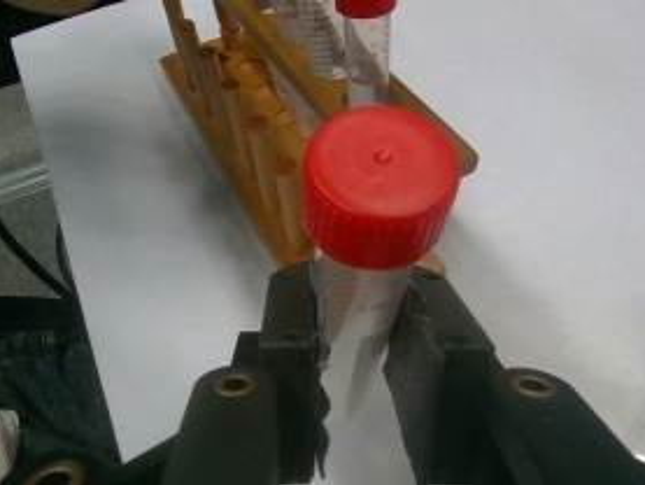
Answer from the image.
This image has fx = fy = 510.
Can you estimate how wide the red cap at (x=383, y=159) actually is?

about 0.016 meters

